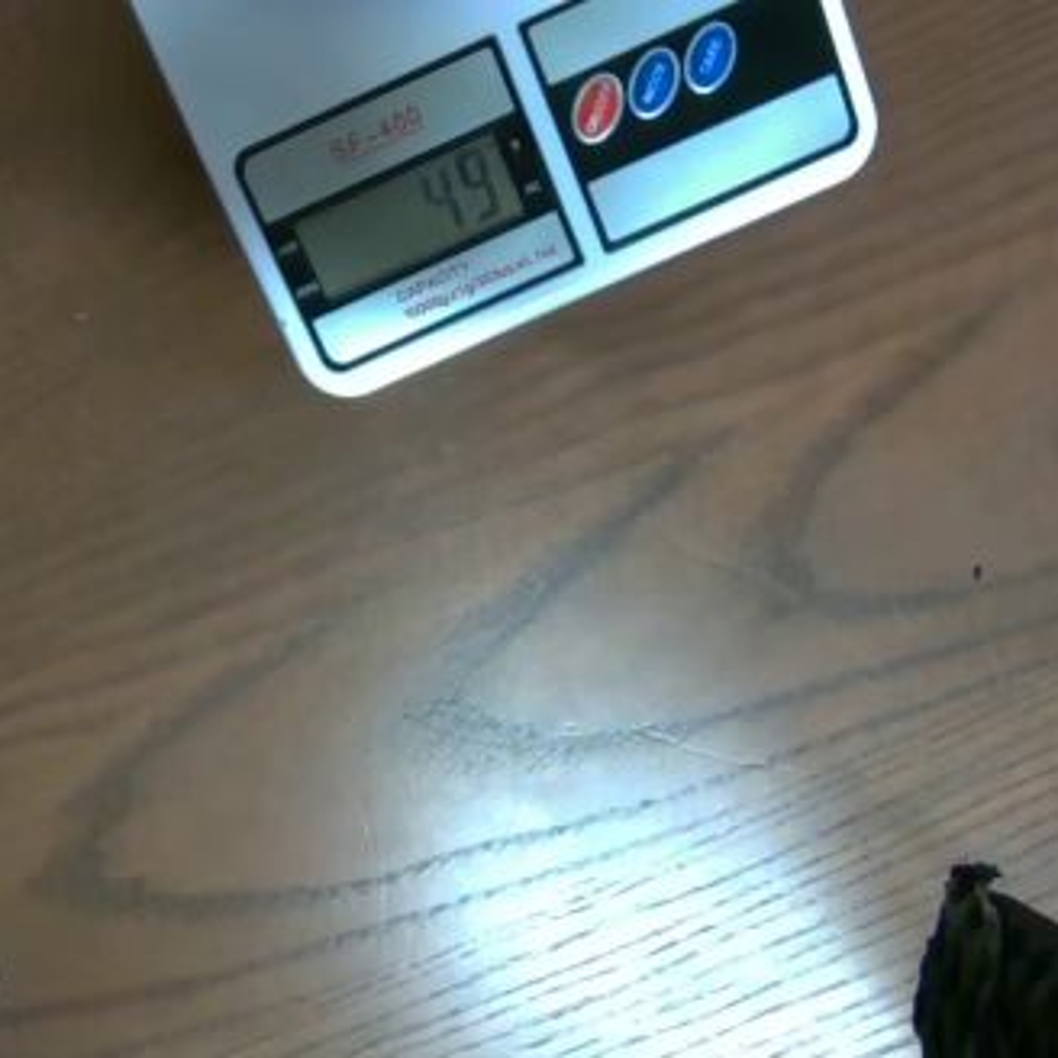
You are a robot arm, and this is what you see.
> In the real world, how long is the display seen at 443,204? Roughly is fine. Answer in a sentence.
The longest measurement of the display seen at 443,204 is around 2in.
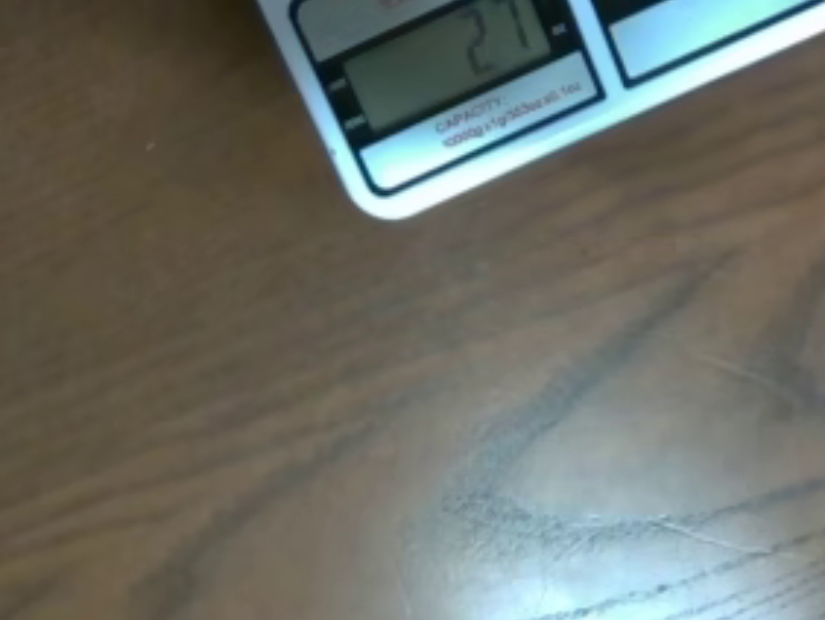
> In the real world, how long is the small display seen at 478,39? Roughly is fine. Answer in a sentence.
The longest measurement of the small display seen at 478,39 is around 2in.
